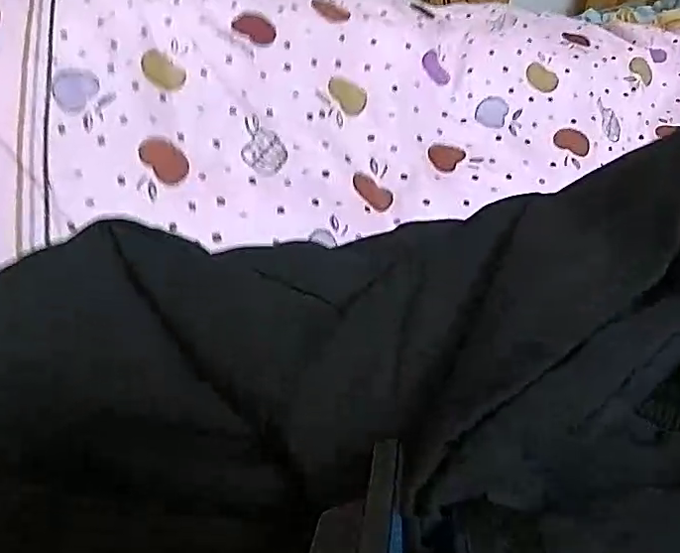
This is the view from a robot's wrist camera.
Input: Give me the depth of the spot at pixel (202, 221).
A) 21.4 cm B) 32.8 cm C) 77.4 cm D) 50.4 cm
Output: A
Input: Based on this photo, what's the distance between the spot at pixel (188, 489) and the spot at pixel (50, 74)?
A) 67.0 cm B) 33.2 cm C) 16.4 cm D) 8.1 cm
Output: C
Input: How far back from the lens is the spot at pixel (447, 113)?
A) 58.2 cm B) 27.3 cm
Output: B
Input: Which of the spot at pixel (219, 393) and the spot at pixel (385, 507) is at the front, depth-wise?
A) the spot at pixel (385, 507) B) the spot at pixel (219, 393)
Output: A
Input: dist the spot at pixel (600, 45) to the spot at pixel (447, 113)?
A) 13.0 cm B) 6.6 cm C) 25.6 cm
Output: A
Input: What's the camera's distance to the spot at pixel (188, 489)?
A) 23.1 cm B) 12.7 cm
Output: B
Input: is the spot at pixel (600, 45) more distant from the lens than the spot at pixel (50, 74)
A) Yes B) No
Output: A
